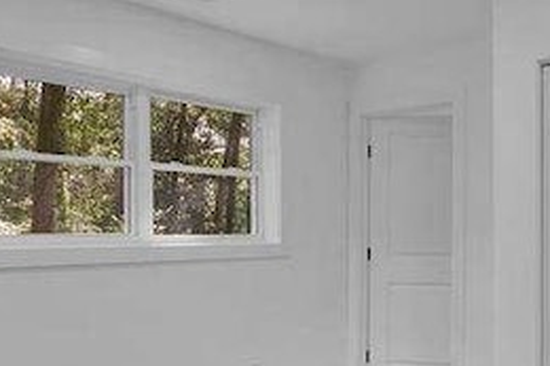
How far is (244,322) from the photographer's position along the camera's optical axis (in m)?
4.23

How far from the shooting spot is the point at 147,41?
382cm

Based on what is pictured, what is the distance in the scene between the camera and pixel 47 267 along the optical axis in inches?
131

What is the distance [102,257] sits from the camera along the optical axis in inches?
139

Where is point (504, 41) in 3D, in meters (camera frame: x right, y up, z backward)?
(1.10, 0.67, -3.29)

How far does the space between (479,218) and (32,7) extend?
2814 mm

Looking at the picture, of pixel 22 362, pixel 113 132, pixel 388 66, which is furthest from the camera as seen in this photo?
pixel 388 66

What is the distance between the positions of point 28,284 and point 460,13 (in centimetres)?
272

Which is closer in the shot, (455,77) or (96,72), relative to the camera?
(96,72)

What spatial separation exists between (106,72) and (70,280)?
1.09 meters

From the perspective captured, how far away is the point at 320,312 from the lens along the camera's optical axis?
15.5ft

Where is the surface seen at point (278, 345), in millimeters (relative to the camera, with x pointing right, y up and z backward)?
(23, -1091, -4432)

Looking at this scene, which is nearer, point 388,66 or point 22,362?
point 22,362

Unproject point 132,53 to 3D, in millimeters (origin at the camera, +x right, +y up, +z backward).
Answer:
(-759, 677, -3743)

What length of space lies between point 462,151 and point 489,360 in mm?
1346

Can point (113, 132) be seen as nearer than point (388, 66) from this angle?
Yes

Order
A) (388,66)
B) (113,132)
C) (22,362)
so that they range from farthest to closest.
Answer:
(388,66) → (113,132) → (22,362)

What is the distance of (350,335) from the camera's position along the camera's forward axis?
16.1ft

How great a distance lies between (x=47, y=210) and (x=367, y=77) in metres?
2.51

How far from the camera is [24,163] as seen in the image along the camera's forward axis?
345cm

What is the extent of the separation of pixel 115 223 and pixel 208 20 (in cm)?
128

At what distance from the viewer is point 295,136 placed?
15.2ft

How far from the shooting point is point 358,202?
4963 mm
